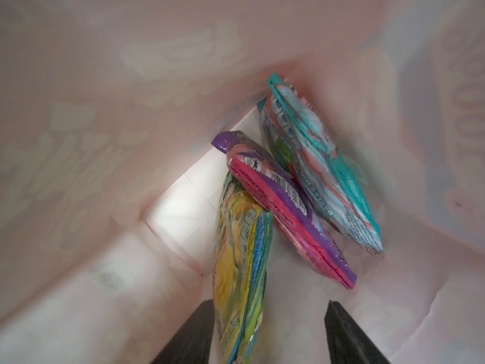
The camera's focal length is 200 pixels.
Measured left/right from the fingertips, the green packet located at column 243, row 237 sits 19 mm left.
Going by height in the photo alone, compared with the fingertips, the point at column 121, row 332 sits lower.
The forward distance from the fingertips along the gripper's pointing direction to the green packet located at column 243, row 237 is 49 mm.
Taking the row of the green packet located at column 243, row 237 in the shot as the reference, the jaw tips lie below it.
